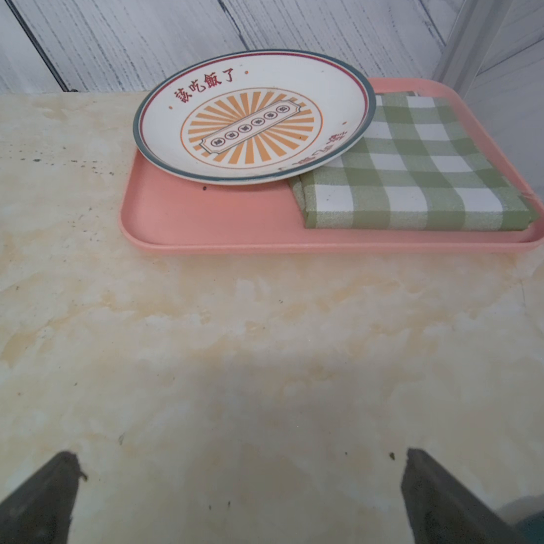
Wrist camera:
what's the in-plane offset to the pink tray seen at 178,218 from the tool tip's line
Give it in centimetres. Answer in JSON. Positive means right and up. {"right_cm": -4.8, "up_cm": 1.0}
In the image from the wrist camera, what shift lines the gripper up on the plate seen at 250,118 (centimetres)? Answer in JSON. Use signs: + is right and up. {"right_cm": 0.4, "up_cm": 6.7}
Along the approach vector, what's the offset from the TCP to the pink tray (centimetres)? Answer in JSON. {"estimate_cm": 16.4}
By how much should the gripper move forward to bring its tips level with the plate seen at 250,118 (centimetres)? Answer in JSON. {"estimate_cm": 25.1}
